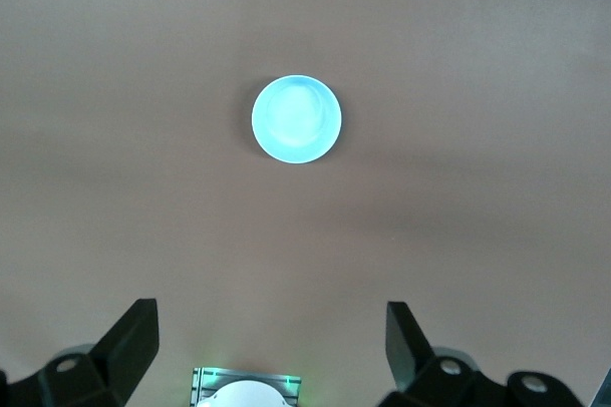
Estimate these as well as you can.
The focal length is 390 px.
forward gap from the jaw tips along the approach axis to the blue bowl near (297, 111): 0.41 m
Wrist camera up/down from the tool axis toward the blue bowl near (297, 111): Up
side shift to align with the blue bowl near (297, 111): 0.01 m right
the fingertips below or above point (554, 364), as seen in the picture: Above
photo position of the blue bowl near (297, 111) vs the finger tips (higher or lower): Higher
